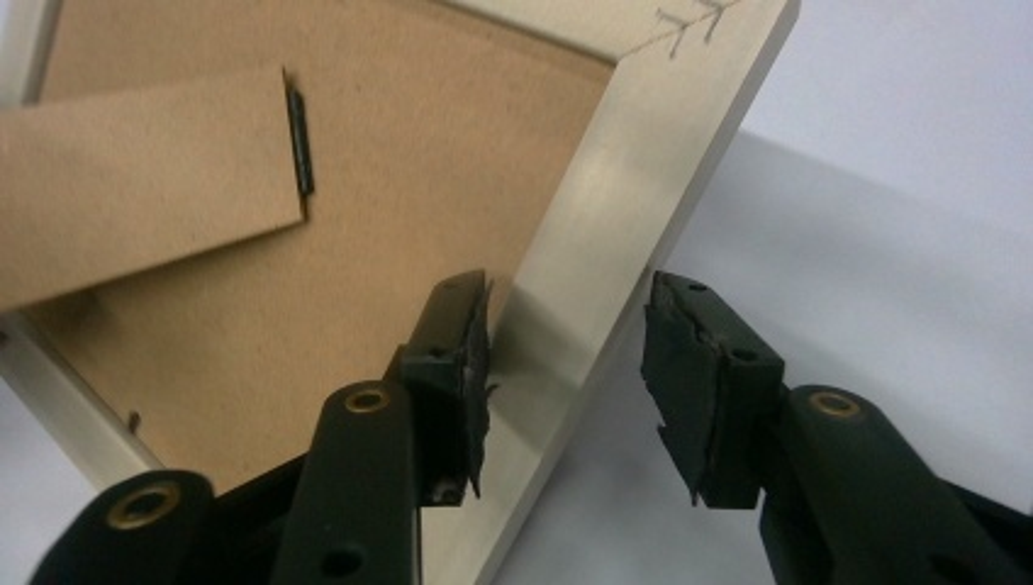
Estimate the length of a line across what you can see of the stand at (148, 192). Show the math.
Physical size ≈ 4.5 cm
Opposite edges: (132, 91), (161, 264)
Apparent size = √((161 − 132)² + (264 − 91)²) = 175 px
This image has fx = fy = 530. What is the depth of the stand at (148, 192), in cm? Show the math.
Depth = focal length × physical size ÷ apparent size = 530 × 4.5 ÷ 175 = 13.6 cm
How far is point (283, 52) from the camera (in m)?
0.147
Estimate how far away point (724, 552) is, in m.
0.143
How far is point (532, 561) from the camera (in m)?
0.152
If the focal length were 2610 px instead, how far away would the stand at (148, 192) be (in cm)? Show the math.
Depth = focal length × physical size ÷ apparent size = 2610 × 4.5 ÷ 175 = 67.1 cm
